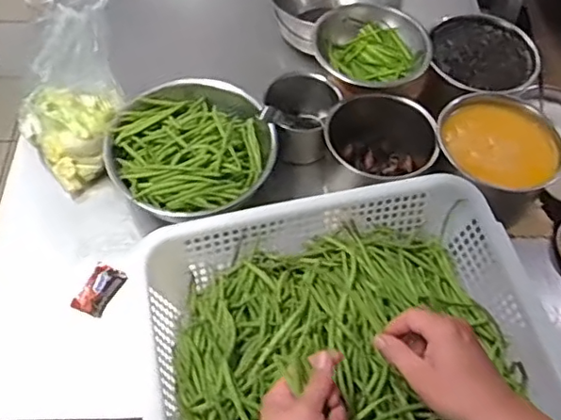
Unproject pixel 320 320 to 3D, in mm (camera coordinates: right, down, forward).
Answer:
(45, 126, 676)

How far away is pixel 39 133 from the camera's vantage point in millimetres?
872

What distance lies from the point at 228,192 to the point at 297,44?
1.055 feet

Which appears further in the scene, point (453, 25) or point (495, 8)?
point (495, 8)

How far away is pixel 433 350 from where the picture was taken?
0.539 meters

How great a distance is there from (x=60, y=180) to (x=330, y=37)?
0.446 m

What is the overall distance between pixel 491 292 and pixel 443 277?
60mm

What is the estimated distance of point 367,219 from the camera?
778 mm

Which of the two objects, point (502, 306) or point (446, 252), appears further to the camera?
point (446, 252)

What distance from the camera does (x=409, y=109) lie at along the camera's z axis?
84.8 centimetres

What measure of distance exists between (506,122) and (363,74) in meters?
0.217

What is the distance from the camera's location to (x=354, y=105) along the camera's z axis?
0.838 meters

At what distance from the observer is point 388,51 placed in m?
0.896

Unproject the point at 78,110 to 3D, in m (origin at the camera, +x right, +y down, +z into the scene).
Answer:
(-0.287, -0.142, 0.858)

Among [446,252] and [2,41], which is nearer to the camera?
[446,252]

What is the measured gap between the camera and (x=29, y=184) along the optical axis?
0.893 m

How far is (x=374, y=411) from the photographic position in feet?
2.049

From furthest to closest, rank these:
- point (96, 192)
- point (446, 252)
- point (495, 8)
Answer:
point (495, 8), point (96, 192), point (446, 252)

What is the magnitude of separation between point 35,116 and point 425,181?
0.554 metres

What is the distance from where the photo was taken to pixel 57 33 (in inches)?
32.49

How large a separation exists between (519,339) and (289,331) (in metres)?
0.262

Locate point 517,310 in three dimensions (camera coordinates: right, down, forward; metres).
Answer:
(0.273, 0.116, 0.681)

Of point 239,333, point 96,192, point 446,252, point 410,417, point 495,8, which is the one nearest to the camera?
point 410,417
